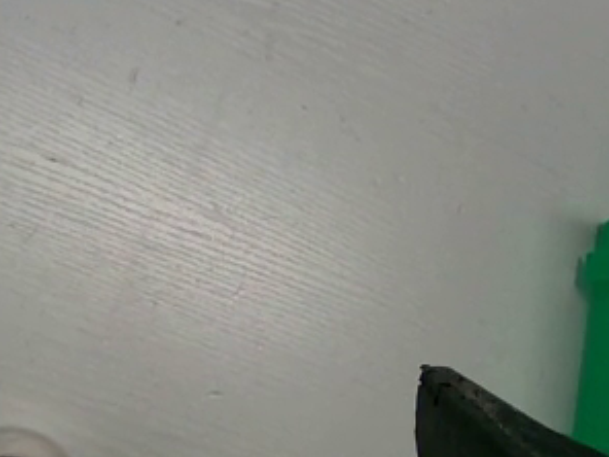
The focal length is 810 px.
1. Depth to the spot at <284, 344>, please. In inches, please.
14.3 inches
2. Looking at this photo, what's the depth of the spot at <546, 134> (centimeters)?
42.1 centimeters
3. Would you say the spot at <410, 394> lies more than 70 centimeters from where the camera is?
no
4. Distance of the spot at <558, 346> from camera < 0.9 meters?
yes
